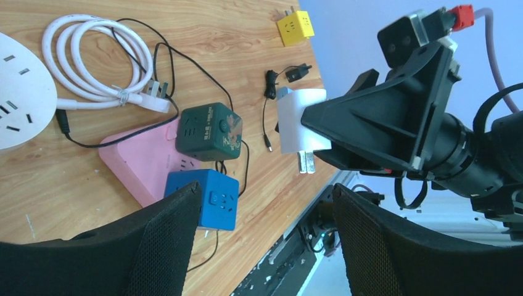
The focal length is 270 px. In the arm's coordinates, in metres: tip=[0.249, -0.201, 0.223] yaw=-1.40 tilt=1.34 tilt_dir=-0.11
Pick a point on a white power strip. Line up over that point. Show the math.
White power strip: at (28, 89)
Where the gripper would land: (109, 208)
Offset right in the image ≈ -0.095 m
Offset up in the image ≈ 0.085 m
Image right, in the arm's axes = (cos(yaw), sin(yaw)) = (cos(-1.40), sin(-1.40)) = (0.170, -0.985)
Image up, in the arm's axes = (-sin(yaw), cos(yaw)) = (0.985, 0.170)
Move = offset right × image right + offset up × image up = -0.095 × (0.170, -0.985) + 0.085 × (0.985, 0.170) = (0.068, 0.108) m
Target = tip + move = (0.249, -0.201) + (0.068, 0.108) = (0.317, -0.093) m
Distance to move = √(0.068² + 0.108²) = 0.128 m
Lined up already (within 0.02 m)? 0.128 ≥ 0.02, so no
